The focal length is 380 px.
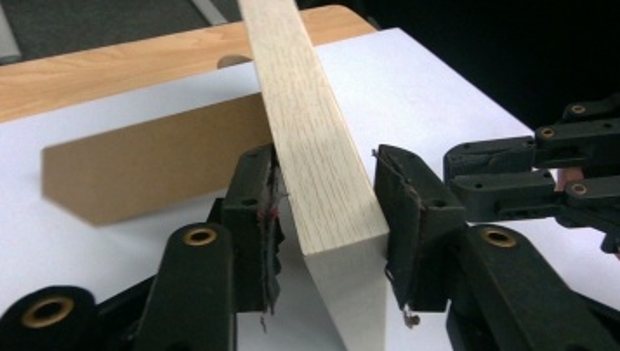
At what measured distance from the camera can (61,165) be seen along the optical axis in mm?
262

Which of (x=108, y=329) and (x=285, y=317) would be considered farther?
(x=285, y=317)

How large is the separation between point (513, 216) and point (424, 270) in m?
0.111

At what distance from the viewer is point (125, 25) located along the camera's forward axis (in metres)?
1.373

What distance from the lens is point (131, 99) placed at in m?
0.336

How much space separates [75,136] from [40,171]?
0.133 feet

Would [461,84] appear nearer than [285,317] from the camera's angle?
No

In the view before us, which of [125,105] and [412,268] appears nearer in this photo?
[412,268]

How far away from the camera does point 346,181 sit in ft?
0.316

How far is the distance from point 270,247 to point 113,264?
202mm

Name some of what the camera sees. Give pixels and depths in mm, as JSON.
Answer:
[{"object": "brown back stand", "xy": [153, 165], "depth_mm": 263}]

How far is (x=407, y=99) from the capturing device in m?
0.441

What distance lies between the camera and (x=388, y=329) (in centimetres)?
26.6

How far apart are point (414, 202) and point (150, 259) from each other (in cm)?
22.2

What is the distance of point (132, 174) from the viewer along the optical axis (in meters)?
0.262

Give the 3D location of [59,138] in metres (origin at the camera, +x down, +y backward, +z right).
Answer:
(-0.030, -0.291, -0.201)

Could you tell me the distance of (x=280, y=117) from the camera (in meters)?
0.119

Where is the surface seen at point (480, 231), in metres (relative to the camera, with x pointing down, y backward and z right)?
(0.011, -0.073, 0.032)
